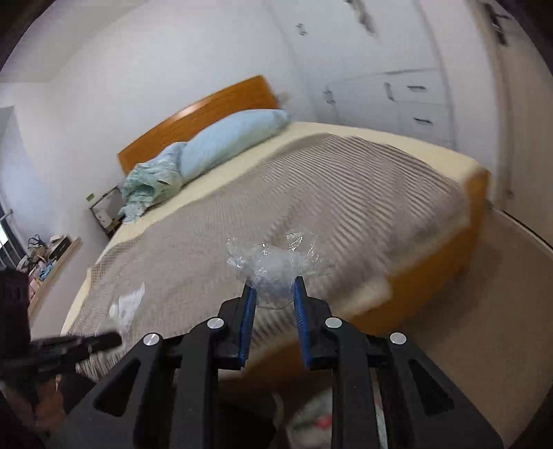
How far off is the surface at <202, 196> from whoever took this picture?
0.990 m
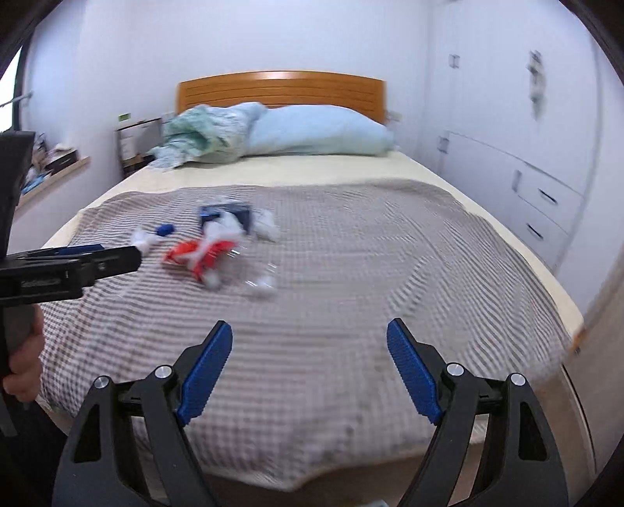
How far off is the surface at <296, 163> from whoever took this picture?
1.110 m
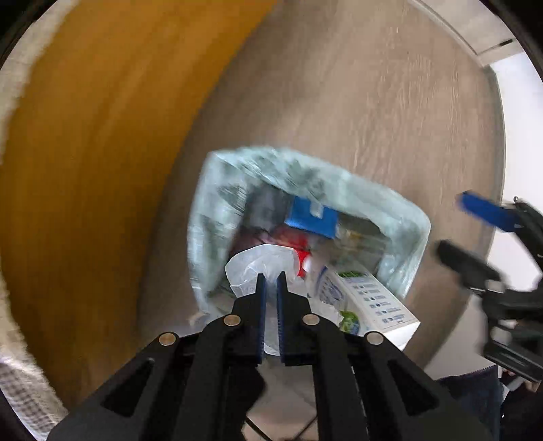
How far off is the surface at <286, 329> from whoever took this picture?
0.074 m
